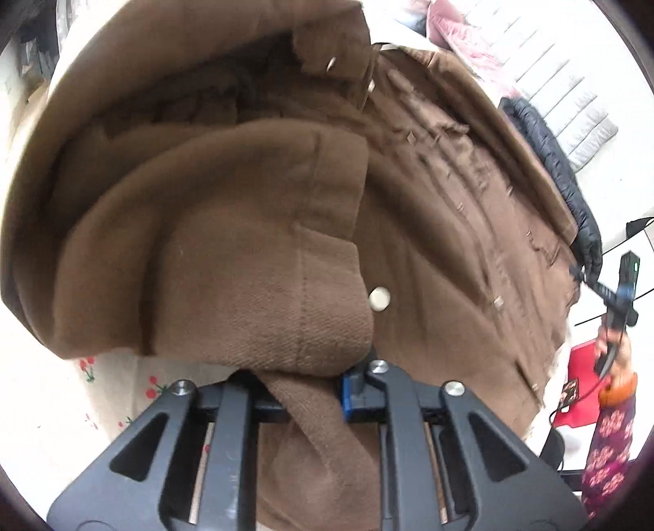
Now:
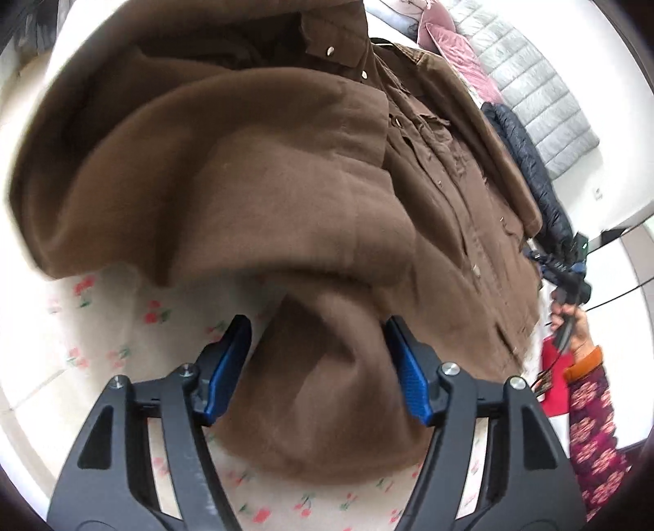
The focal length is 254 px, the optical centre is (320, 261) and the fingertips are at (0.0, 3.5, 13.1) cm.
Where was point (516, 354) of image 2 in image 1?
[535, 390]
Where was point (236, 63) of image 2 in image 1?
[219, 94]
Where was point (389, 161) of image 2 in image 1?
[398, 192]
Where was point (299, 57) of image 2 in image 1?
[296, 72]
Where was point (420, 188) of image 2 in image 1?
[435, 218]
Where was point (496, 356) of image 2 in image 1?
[513, 397]
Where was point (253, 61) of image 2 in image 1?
[242, 87]
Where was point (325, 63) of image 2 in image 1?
[324, 80]
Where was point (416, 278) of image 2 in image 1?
[426, 325]
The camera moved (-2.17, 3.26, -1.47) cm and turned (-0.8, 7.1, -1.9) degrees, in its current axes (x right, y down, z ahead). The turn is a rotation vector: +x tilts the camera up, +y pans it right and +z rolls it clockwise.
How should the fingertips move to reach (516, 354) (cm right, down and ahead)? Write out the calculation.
In image 1: (535, 390)
Lens distortion: too large to triangulate
Depth ≈ 20.9 cm
Right of the camera ≈ 22.2 cm
Down from the camera ≈ 10.6 cm
From the fingertips = (right, down, depth) - fingertips = (22.2, 10.6, 20.9) - (0.0, 3.5, 13.1) = (22.2, 7.1, 7.8) cm
Between the fingers? no
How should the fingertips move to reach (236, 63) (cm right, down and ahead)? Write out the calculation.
In image 1: (219, 94)
Lens distortion: noticeable, but triangulation still works here
Without the rotation = (219, 94) rotated by (0.8, -7.1, 1.9) degrees = (185, 75)
Disparity in x = 185 - 236 = -51 px
Pixels from centre = 185 - 320 = -135 px
Depth = (focal length * move right - pixels from centre * move ahead) / disparity = (254 * (-2.17) - (-135) * (-1.47)) / (-51) = (-551.18 - 198.45) / (-51) = -749.63 / (-51) = 14.7 cm
Right of the camera ≈ -6.7 cm
Down from the camera ≈ -15.8 cm
From the fingertips = (right, down, depth) - fingertips = (-6.7, -15.8, 14.7) - (0.0, 3.5, 13.1) = (-6.7, -19.3, 1.6) cm
Between the fingers? no
